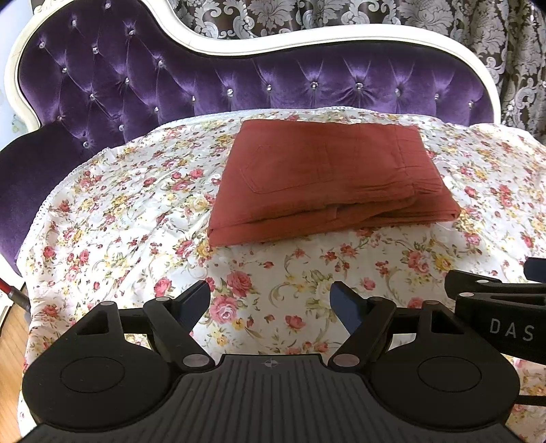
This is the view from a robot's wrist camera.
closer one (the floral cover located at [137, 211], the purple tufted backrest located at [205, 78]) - the floral cover
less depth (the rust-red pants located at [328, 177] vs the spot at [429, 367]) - the spot at [429, 367]
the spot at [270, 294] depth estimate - 235 mm
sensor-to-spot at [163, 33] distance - 450 mm
